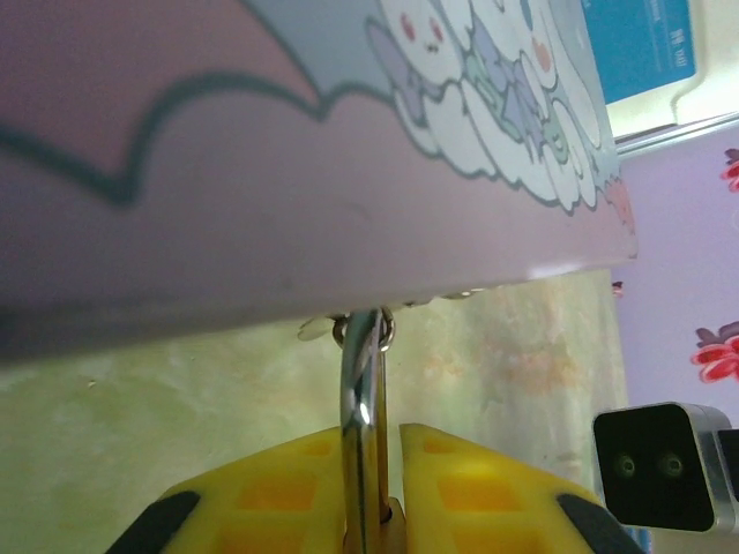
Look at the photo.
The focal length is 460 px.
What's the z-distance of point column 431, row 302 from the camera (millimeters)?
197 mm
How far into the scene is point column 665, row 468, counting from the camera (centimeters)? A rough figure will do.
16 cm
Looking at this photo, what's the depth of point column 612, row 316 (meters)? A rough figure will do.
0.58 m
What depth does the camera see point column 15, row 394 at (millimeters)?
75 mm
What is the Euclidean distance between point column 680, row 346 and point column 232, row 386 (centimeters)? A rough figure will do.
68 cm
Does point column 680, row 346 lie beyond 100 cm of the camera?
no
